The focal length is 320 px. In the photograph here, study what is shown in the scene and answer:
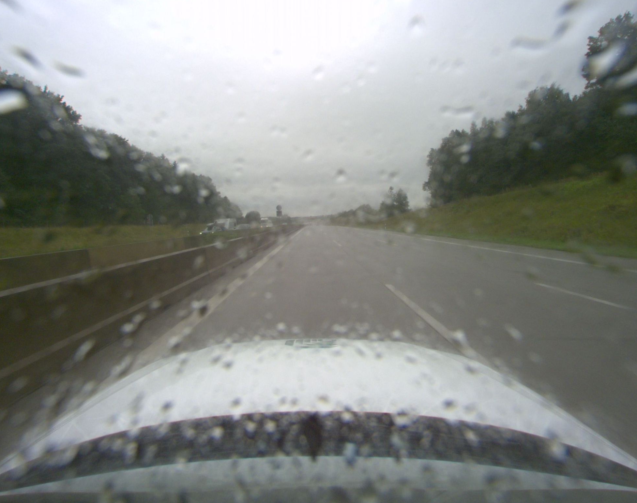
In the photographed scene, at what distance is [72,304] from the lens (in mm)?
3553

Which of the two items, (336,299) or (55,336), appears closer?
(55,336)

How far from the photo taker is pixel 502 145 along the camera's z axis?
50.6 m

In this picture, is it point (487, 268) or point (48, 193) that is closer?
point (487, 268)

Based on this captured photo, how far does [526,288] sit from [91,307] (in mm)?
7951

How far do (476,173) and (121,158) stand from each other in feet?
253

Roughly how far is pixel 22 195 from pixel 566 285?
197 ft

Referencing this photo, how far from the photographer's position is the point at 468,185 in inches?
2341

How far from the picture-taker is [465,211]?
40.4m

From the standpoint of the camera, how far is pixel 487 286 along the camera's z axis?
7331mm

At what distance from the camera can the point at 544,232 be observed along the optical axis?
2238cm

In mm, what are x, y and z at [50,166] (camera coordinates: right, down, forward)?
(-45851, -14278, 50980)

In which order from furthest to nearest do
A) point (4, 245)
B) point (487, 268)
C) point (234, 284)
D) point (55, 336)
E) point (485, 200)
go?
1. point (485, 200)
2. point (4, 245)
3. point (487, 268)
4. point (234, 284)
5. point (55, 336)

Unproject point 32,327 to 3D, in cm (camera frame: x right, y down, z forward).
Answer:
(-276, 71, 303)

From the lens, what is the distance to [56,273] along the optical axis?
6.81 meters

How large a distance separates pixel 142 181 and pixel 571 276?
86336 millimetres

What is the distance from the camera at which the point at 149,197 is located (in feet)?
245

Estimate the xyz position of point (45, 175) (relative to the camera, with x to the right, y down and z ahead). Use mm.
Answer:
(-43021, -11842, 47070)

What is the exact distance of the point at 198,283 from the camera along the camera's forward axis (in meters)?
7.16

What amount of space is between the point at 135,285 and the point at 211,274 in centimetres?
339

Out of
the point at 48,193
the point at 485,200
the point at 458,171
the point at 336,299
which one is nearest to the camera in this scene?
the point at 336,299

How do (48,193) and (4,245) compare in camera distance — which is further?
(48,193)

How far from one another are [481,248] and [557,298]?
11340 millimetres
